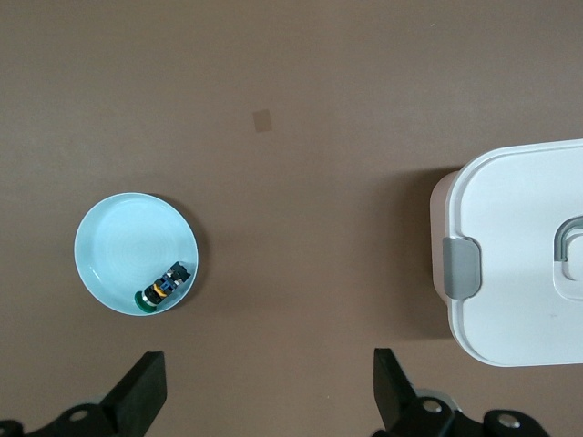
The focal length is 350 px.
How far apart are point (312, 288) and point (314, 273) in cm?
2.3

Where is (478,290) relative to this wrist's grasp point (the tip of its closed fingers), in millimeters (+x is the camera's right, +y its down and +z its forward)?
(202, 9, 201)

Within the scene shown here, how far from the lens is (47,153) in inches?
20.52

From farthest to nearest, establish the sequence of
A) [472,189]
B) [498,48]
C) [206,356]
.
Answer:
[206,356]
[498,48]
[472,189]

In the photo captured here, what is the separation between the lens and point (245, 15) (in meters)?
0.487

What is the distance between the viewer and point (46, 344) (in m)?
0.560

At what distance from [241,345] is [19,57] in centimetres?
53.3

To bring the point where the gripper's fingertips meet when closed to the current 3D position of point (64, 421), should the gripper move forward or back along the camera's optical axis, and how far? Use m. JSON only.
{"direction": "back", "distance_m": 0.064}

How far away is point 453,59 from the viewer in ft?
1.591

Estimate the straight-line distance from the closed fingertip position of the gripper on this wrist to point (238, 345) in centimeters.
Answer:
41.2

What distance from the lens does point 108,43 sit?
49.8 centimetres

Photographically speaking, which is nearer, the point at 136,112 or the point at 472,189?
the point at 472,189

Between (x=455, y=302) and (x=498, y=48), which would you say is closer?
(x=455, y=302)

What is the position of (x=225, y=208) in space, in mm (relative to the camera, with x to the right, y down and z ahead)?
(-102, -20, 522)

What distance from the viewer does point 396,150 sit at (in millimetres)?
503

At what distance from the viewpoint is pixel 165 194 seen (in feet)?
1.714

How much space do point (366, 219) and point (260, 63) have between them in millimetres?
269

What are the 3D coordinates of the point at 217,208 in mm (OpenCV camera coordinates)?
(-114, -21, 522)

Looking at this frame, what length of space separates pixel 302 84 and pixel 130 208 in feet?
1.022

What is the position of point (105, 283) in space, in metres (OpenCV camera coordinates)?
(-0.291, 0.094, 0.540)

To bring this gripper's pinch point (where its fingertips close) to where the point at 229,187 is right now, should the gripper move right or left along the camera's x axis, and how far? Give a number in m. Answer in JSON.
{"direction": "left", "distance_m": 0.085}

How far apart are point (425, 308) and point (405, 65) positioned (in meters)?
0.354

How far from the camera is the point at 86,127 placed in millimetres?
514

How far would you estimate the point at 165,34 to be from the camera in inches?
19.44

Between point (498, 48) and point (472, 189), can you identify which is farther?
point (498, 48)

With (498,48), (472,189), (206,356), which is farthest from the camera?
(206,356)

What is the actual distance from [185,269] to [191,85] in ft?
0.880
